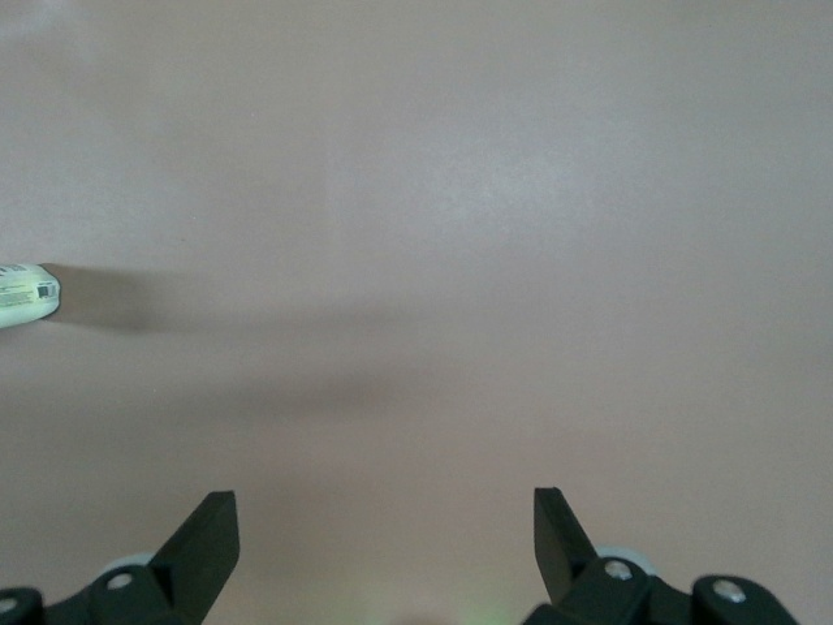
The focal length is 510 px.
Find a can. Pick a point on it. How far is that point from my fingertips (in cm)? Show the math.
Where the fingertips would meet: pixel (386, 498), depth ≈ 16.4 cm
Can: pixel (26, 293), depth ≈ 59.0 cm
Forward = object depth − fingertip depth = 59.0 − 16.4 = 42.6 cm
Right of the fingertips ≈ -45.4 cm
Down from the fingertips ≈ -8.5 cm
Total distance = √(forward² + right² + down²) = √(42.6² + (-45.4)² + (-8.5)²) = 62.8 cm
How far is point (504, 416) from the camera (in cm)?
67.0
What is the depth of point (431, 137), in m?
0.61
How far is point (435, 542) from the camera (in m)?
0.70
